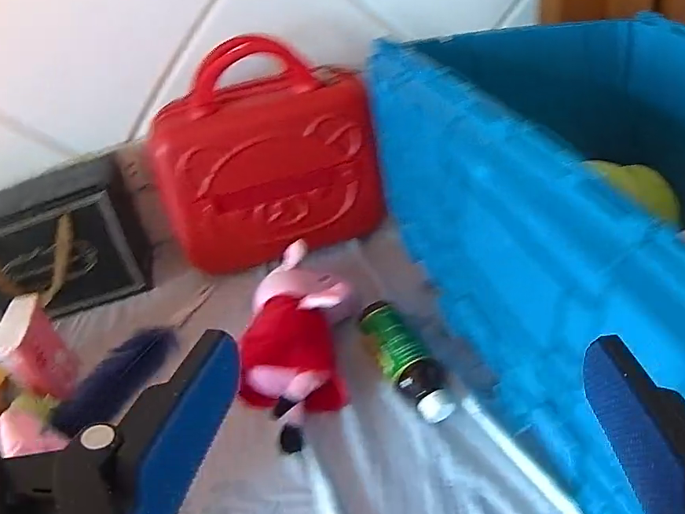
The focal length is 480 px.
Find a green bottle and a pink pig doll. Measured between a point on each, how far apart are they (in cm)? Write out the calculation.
Green bottle: pixel (406, 358), depth ~ 45.5 cm
Pink pig doll: pixel (296, 335), depth ~ 43.8 cm
Gap across the image ~ 10.7 cm
Depth gap = 45.5 - 43.8 = 1.7 cm
Straight-line distance = sqrt(gap across the image**2 + depth gap**2) = sqrt(10.7**2 + 1.7**2) = 10.8 cm
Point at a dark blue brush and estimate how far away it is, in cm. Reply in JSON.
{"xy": [119, 374], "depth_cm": 46.3}
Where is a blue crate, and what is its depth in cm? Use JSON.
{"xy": [567, 272], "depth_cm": 23.4}
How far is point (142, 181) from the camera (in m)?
0.65
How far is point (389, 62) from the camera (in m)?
0.43
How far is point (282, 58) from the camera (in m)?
0.55
